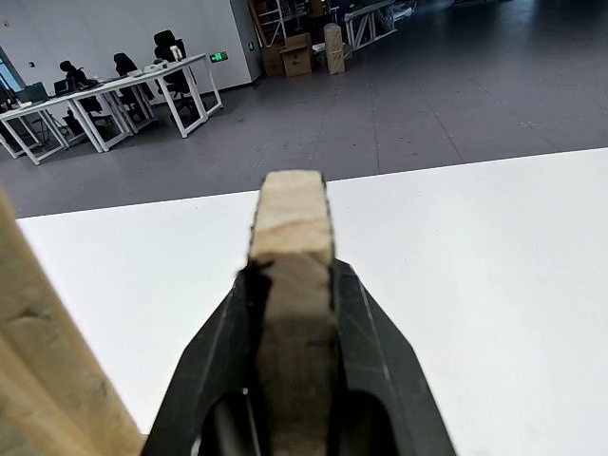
1. How far does the point at (x=585, y=331) lie from the point of view of this shot? Give it in inches.
It's 7.1 in away.
2. which one closer to camera, the point at (x=240, y=282) or the point at (x=421, y=328)?
The point at (x=240, y=282), by the look of it.
3. Estimate the camera's range to the point at (x=269, y=186). Give it in inches.
About 3.6 in.
4. What's the distance to the point at (x=413, y=362) from the camera position? Give it in inches.
The point at (x=413, y=362) sits about 2.5 in away.
5. closest to cam between the point at (x=583, y=166) and the point at (x=104, y=253)?
The point at (x=583, y=166) is closer.
6. How far is the point at (x=585, y=331) away from the point at (x=269, y=186)? Give it in inches.
The distance is about 8.8 in.
